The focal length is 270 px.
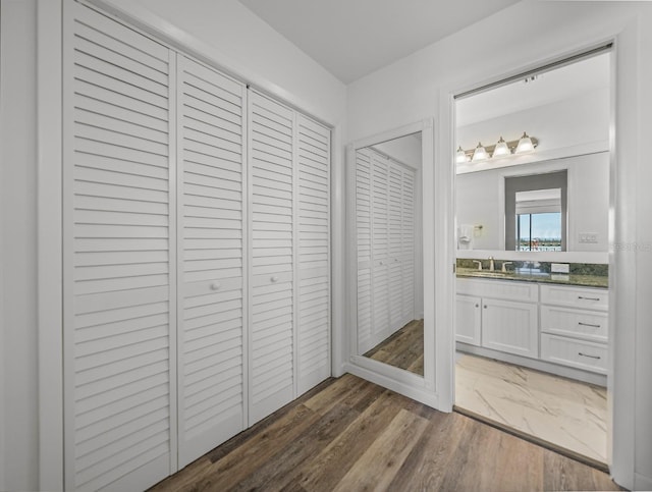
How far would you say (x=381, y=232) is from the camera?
2.29 meters

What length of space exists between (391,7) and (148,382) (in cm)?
245

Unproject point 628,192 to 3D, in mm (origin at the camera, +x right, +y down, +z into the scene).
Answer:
(1414, -253, 1276)

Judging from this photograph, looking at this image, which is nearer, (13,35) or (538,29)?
(13,35)

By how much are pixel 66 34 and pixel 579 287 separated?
3.51m

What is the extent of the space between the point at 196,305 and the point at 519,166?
3.34m

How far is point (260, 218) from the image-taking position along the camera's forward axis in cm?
175

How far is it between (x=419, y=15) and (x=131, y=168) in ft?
6.19

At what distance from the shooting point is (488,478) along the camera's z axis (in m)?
1.34

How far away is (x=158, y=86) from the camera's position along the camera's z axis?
1.30 metres

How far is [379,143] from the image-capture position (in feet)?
7.32

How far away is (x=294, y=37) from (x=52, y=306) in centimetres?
206

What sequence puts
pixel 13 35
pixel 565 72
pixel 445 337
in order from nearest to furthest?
pixel 13 35
pixel 445 337
pixel 565 72

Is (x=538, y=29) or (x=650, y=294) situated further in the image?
(x=538, y=29)

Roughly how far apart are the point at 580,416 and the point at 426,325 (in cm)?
112

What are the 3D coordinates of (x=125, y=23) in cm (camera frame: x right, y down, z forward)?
(-88, -97, 120)

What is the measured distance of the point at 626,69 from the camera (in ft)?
4.19

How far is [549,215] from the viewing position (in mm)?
2742

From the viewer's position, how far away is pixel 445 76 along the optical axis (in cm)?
188

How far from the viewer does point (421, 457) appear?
147 centimetres

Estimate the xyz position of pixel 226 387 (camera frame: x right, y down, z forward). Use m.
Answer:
(-0.57, 0.82, 1.58)

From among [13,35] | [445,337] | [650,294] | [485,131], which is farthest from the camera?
[485,131]

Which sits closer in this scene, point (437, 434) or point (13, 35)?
point (13, 35)
